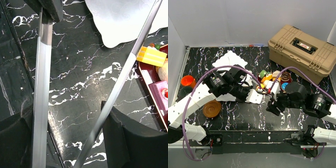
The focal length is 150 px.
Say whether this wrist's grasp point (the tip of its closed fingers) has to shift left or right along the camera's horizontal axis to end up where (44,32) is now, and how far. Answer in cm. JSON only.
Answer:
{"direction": "left", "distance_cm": 2.1}

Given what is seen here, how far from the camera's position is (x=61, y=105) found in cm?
36.7

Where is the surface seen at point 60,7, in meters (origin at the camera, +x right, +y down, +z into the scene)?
(-0.020, -0.065, 0.129)

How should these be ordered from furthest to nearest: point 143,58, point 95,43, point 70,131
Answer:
1. point 95,43
2. point 70,131
3. point 143,58

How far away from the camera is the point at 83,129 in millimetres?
365

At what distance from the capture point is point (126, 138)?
0.069m

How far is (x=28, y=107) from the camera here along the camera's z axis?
0.401ft

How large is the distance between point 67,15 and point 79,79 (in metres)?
0.168

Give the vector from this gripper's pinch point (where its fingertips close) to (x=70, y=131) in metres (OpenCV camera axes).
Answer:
(-0.020, 0.094, 0.214)

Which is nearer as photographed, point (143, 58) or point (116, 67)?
point (143, 58)

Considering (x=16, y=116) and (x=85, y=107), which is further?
(x=85, y=107)

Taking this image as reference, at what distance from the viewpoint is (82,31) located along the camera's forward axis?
387mm

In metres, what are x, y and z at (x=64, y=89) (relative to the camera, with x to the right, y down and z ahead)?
(-0.049, 0.013, 0.371)

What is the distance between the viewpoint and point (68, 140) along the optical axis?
0.360 m

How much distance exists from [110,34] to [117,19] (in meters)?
0.049

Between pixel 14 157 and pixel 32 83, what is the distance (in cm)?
31.1

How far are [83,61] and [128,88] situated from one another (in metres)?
0.130

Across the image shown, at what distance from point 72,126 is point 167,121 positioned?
0.764ft

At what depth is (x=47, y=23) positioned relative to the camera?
126 mm

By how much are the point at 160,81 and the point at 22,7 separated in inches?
15.28

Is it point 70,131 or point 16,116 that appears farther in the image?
point 70,131

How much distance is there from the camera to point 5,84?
363mm

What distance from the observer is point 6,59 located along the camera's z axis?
0.370 meters

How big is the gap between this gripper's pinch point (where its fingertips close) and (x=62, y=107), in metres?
0.225

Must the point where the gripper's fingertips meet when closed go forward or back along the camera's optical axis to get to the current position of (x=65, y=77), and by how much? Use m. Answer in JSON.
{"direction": "forward", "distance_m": 0.225}

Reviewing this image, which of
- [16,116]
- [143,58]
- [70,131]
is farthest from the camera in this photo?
[70,131]

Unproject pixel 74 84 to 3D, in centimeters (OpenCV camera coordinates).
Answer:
(-2.5, 0.1, 37.3)
